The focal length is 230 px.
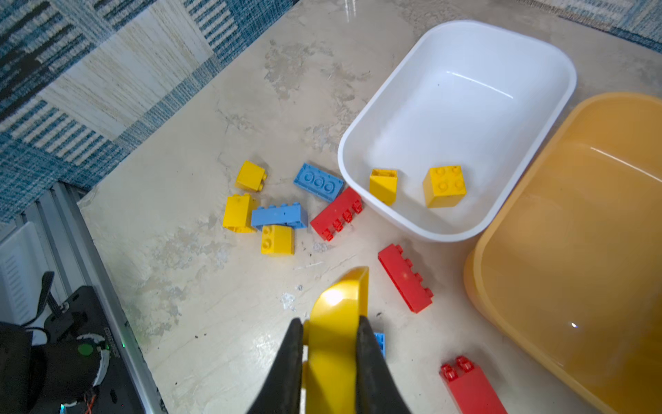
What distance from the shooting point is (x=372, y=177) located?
0.277 meters

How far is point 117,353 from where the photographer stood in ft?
0.969

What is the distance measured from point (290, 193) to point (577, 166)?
1.114 feet

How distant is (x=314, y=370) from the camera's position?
0.088m

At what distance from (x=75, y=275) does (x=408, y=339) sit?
0.476 metres

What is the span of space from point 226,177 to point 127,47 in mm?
267

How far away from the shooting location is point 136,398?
10.77 inches

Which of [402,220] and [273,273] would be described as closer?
[402,220]

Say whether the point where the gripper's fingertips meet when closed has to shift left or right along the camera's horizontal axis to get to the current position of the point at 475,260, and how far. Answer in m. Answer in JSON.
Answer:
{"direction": "right", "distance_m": 0.124}

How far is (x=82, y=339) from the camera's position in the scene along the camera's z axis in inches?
11.34

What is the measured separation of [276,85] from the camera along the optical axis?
1.307 feet

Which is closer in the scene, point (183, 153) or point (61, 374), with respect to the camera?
point (61, 374)

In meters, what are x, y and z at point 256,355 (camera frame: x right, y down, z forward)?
(-0.081, 0.161, 0.267)

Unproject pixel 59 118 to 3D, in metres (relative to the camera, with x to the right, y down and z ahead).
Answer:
(-0.433, -0.131, 0.375)

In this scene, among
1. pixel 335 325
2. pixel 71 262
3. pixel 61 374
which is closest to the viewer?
pixel 335 325

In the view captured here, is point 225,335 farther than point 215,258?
No

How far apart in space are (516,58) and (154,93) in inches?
22.92

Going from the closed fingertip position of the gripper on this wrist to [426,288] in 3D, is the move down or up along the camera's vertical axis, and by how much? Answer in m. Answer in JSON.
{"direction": "down", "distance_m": 0.028}

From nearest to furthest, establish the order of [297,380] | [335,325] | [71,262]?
[297,380]
[335,325]
[71,262]

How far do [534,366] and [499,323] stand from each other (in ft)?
0.298

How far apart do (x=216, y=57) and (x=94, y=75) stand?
0.665 feet

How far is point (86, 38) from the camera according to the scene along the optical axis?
344mm

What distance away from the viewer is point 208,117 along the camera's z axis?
0.404m

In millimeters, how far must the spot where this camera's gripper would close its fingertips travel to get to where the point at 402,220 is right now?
148

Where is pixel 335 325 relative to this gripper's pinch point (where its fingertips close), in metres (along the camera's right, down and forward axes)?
(0.003, -0.007, -0.004)

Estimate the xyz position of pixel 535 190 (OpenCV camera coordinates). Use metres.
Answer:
(0.235, -0.016, 0.260)

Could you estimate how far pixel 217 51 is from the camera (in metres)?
0.478
